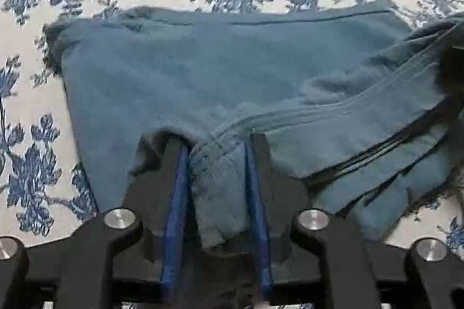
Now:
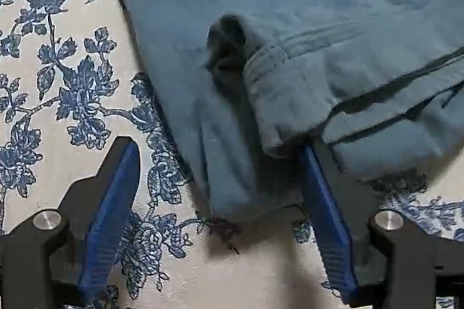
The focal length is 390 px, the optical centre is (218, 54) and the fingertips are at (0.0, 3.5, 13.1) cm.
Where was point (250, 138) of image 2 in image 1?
[184, 232]
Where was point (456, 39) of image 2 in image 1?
[393, 124]
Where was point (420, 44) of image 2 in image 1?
[353, 133]
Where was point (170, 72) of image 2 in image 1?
[104, 170]
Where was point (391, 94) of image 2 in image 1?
[315, 192]
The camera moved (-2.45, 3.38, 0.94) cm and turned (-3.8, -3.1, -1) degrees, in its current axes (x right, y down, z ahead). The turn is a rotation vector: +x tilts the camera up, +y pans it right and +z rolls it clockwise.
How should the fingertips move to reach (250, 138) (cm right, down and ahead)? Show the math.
Same point in image 1: (184, 232)
Lens distortion: too large to triangulate
Depth ≈ 13.6 cm
Right of the camera = (x − centre x) × depth ÷ focal length = (250 − 218) × 13.6 ÷ 390 = 1.1 cm
Down from the camera = (y − centre y) × depth ÷ focal length = (138 − 54) × 13.6 ÷ 390 = 2.9 cm
Offset = (right, down, depth) − fingertips = (1.1, 2.9, 13.6) − (0.0, 3.5, 13.1) = (1.1, -0.6, 0.5) cm
Between the fingers? maybe
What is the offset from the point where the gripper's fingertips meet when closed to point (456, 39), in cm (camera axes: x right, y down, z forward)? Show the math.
Same point in image 1: (393, 124)
Lens distortion: too large to triangulate
Depth ≈ 16.2 cm
Right of the camera ≈ 11.5 cm
Down from the camera ≈ -0.8 cm
Offset = (right, down, depth) − fingertips = (11.5, -0.8, 16.2) − (0.0, 3.5, 13.1) = (11.5, -4.3, 3.1) cm
Between the fingers? no
